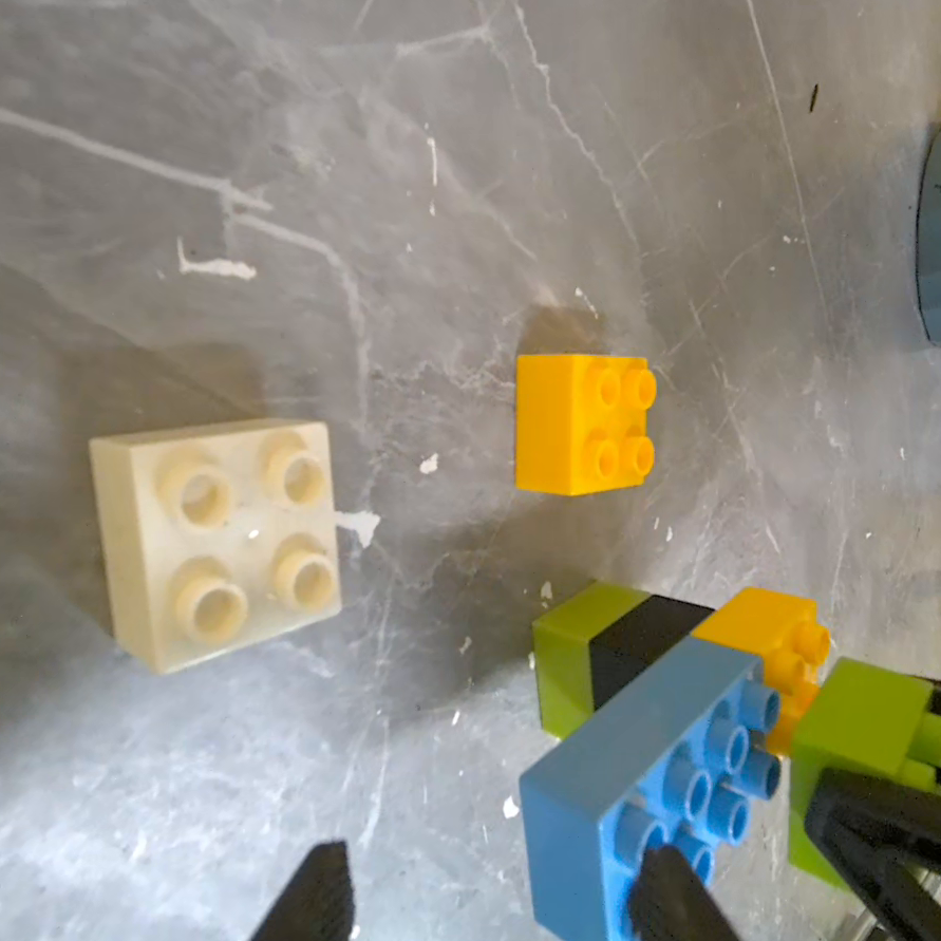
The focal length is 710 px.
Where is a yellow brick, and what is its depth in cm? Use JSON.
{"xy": [580, 395], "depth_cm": 16.7}
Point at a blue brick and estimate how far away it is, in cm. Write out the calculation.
Pixel: (664, 770)
Endpoints: (534, 911), (761, 678)
Apparent span = sqrt((761 - 534)**2 + (911 - 678)**2) = 325 px
Physical span ~ 6.5 cm
Distance from the camera = focal length * physical span / apparent span = 710 * 6.5 / 325 = 14.2 cm
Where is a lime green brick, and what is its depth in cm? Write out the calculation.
Pixel: (566, 628)
Endpoints: (540, 716), (603, 583)
Apparent span = sqrt((603 - 540)**2 + (716 - 583)**2) = 147 px
Physical span ~ 3.9 cm
Distance from the camera = focal length * physical span / apparent span = 710 * 3.9 / 147 = 18.8 cm
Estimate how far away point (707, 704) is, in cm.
14.3
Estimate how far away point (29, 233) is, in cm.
10.2
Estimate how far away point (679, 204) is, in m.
0.225
